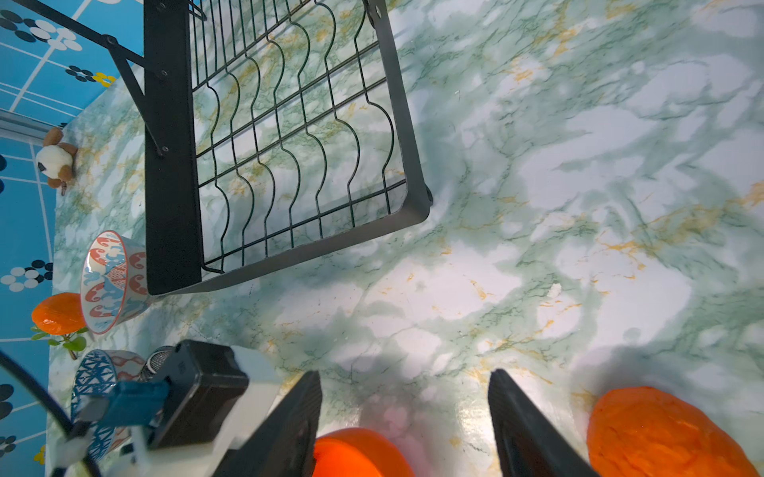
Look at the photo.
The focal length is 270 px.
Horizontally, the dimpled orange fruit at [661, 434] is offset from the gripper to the right.
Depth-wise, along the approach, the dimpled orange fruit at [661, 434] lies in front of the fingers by 1.0 centimetres.
